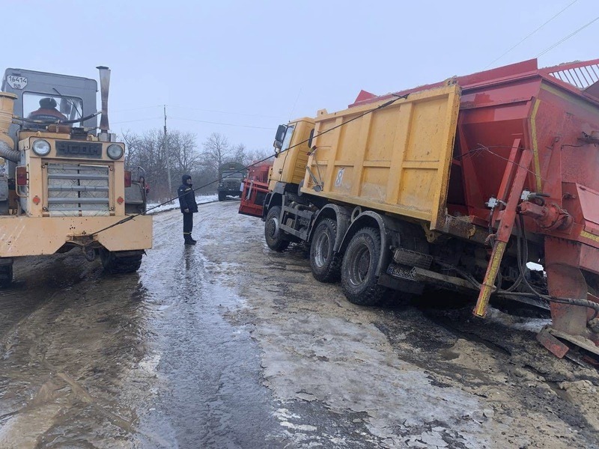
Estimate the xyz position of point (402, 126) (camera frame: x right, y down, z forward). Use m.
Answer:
(1.31, -1.26, 5.95)

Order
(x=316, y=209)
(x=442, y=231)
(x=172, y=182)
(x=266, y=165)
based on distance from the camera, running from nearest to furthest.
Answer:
(x=442, y=231), (x=316, y=209), (x=266, y=165), (x=172, y=182)

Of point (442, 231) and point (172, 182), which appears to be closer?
point (442, 231)

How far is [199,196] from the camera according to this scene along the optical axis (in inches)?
1551

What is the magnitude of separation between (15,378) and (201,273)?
3877 millimetres

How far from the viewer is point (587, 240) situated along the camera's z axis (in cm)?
435

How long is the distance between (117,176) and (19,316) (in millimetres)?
2360

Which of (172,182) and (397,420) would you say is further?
(172,182)

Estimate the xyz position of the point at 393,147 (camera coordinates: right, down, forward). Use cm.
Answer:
(123, -101, 610)

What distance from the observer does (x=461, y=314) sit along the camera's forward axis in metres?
6.06

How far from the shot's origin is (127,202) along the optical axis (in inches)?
284

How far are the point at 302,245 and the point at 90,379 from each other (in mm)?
7592

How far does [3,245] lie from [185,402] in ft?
12.7

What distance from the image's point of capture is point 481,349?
185 inches

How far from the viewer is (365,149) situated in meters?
6.79

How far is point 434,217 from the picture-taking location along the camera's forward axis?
198 inches

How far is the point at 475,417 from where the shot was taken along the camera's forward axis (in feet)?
10.7

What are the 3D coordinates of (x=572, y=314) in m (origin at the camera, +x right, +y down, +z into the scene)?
(2.63, 0.87, 4.50)

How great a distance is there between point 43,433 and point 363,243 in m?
4.30

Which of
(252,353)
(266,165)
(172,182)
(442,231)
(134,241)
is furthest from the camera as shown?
(172,182)

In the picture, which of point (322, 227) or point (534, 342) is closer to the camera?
point (534, 342)

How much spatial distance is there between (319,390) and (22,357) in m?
2.65

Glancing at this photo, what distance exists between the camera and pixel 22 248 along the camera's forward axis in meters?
5.86
